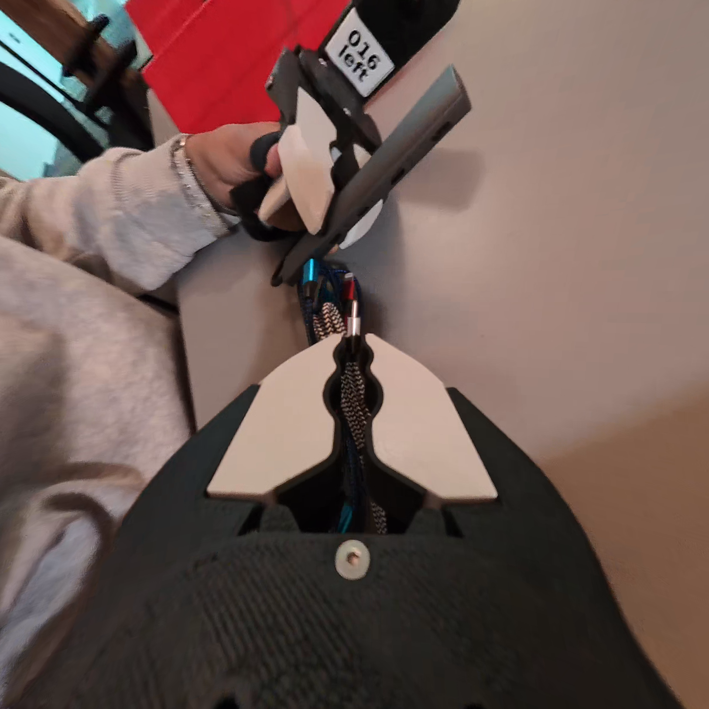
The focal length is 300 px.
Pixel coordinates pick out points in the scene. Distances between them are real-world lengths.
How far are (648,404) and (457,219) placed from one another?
0.497 feet

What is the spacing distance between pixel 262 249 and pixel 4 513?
0.263m

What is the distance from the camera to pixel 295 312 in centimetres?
24.5

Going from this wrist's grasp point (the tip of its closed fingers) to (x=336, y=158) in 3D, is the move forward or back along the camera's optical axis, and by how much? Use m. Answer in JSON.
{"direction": "forward", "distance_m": 0.058}

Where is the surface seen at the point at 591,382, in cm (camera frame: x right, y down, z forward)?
(11.9, 1.4, 15.0)

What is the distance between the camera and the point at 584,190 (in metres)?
0.178

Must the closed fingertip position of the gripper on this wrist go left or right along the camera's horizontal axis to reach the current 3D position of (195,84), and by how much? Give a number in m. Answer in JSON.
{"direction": "left", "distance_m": 0.145}

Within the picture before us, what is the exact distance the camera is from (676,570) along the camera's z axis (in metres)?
0.120

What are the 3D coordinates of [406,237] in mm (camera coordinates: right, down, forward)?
(38, -87, 221)

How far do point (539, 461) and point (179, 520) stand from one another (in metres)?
0.158

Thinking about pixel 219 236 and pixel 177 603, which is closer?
pixel 177 603

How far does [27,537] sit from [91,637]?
0.804 feet

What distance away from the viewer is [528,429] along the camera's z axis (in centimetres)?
15.5

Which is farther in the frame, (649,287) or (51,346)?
(51,346)

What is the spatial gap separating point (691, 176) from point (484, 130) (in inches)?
4.93

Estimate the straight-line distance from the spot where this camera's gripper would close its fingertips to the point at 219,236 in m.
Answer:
0.240

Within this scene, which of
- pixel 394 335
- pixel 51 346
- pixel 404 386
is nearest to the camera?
pixel 404 386

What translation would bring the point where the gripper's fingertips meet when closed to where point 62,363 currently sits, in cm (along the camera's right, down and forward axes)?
(-23.6, 1.4, 9.5)

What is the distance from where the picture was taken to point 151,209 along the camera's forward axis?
0.264 meters

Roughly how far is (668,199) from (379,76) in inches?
7.64

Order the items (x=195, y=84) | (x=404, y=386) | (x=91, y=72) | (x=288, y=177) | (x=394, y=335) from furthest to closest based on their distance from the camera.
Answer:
(x=91, y=72) > (x=195, y=84) > (x=394, y=335) > (x=288, y=177) > (x=404, y=386)

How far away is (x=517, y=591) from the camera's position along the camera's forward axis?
47 millimetres

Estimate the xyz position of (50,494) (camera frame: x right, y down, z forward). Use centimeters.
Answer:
(-21.6, 9.9, 21.1)

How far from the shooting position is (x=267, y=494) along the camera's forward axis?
64 millimetres

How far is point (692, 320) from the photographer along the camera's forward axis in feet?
0.461

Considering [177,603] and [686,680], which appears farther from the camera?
[686,680]

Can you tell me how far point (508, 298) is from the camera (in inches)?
7.02
